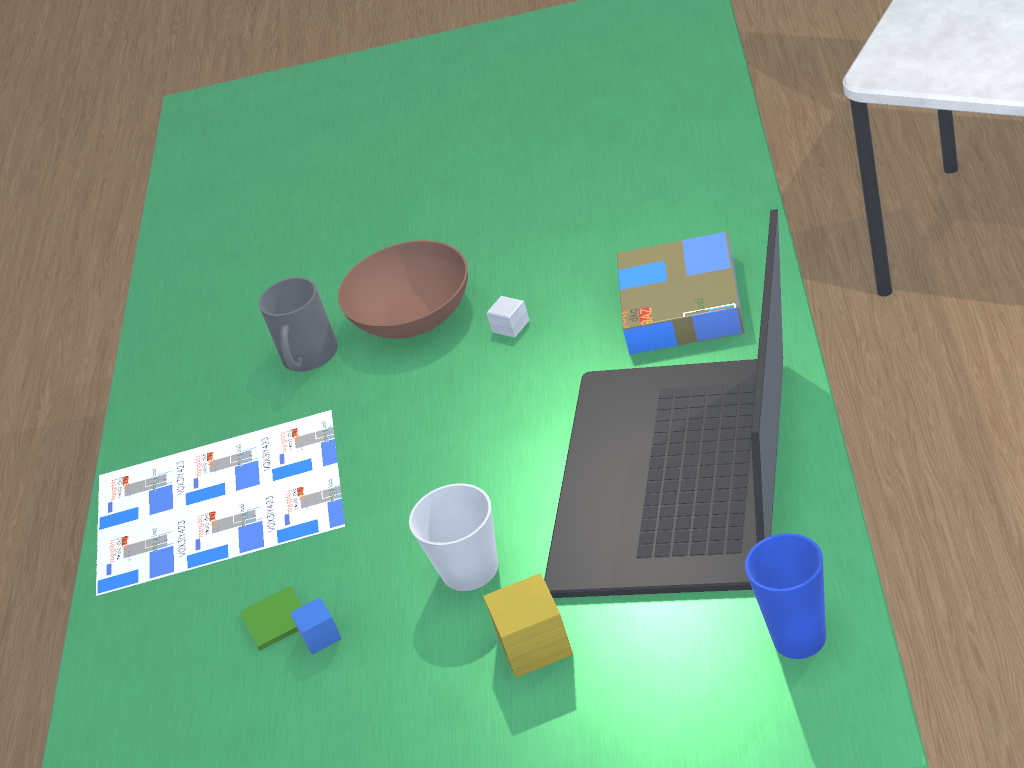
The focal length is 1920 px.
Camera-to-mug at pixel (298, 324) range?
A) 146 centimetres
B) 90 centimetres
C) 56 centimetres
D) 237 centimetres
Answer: D
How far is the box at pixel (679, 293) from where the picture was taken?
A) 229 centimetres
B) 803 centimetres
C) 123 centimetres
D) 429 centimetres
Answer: A
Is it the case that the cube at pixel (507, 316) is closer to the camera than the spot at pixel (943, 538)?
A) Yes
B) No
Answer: A
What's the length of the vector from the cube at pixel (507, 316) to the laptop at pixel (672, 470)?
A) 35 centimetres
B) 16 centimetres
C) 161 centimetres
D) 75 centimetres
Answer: A
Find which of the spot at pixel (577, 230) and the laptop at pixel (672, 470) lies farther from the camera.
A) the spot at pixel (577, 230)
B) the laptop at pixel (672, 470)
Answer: A
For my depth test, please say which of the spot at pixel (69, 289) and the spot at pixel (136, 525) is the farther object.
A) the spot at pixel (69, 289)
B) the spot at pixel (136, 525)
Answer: A
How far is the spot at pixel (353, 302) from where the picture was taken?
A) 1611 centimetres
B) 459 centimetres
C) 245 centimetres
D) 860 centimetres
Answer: C
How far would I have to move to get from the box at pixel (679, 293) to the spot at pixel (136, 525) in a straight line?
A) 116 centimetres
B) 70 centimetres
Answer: B
